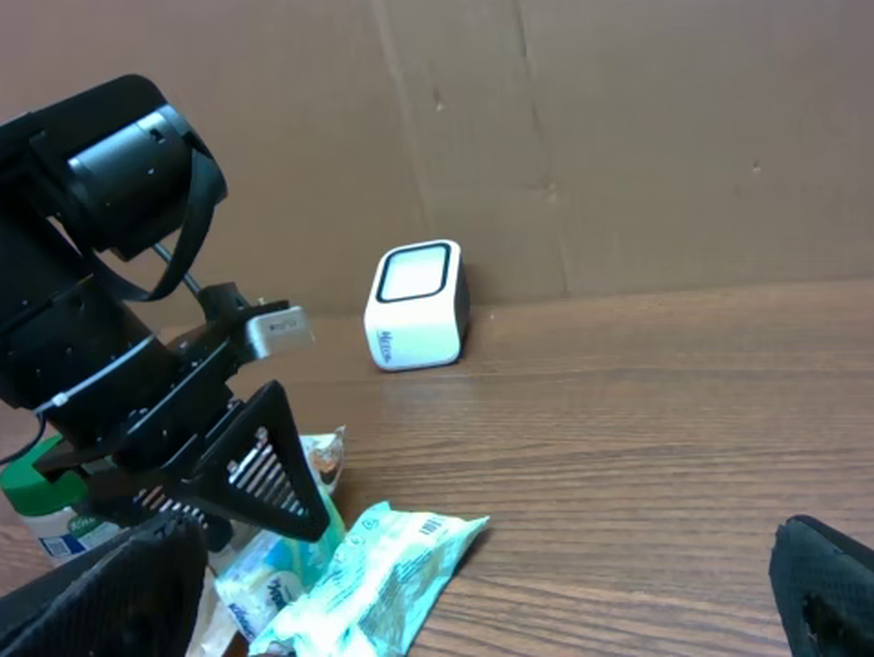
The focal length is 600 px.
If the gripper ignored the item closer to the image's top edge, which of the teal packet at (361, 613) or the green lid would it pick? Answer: The teal packet
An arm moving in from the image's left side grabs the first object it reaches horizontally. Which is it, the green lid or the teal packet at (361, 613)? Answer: The green lid
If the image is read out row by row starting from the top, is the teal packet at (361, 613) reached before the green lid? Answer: No
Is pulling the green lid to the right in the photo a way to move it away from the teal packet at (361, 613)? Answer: No
